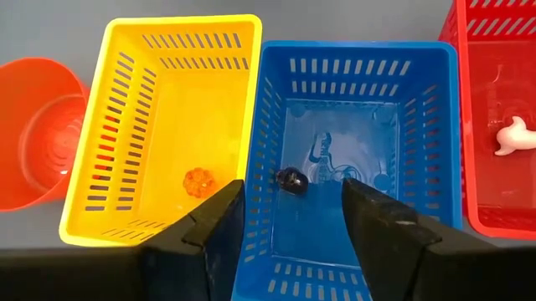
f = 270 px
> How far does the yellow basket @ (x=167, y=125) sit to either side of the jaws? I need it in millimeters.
94 mm to the left or so.
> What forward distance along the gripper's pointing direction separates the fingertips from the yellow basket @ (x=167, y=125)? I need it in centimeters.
12.8 cm from the fingertips.
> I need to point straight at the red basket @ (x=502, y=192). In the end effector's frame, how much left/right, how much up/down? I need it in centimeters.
The alignment correction needed for the red basket @ (x=502, y=192) in the end effector's frame is 14.6 cm to the right and 3.3 cm down.
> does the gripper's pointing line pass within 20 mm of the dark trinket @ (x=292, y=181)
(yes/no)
no
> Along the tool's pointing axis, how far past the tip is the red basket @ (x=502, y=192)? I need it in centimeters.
6.2 cm more.
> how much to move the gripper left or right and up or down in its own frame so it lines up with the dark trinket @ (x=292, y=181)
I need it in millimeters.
Move the gripper 8 mm to the right and 31 mm down.
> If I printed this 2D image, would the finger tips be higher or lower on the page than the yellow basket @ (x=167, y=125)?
The finger tips are lower in the 2D image.
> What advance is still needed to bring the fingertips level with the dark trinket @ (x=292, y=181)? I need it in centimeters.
About 7.5 cm.
